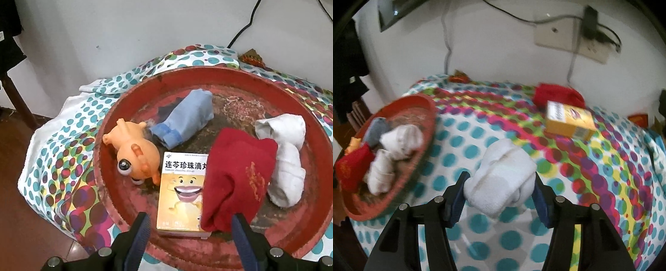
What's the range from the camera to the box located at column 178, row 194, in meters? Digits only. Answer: 0.166
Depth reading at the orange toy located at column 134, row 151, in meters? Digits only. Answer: 0.173
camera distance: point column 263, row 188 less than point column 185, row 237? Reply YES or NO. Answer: YES
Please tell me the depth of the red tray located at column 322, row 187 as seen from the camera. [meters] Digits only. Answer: 0.170
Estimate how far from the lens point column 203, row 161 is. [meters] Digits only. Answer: 0.188
